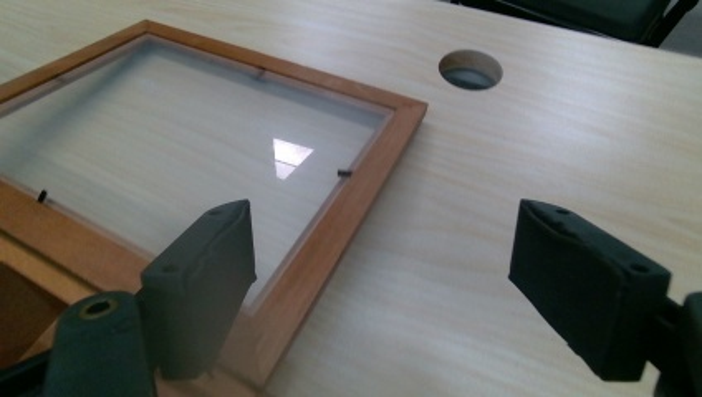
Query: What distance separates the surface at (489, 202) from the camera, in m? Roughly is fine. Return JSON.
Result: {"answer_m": 0.22}
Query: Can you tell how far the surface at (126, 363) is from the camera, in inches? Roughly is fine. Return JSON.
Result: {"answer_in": 2}
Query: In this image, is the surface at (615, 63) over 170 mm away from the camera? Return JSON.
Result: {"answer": true}
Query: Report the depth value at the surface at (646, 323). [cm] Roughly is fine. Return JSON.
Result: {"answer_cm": 7}
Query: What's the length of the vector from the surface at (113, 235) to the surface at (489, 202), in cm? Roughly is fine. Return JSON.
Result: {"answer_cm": 23}
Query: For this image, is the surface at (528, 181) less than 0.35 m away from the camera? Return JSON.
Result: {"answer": true}
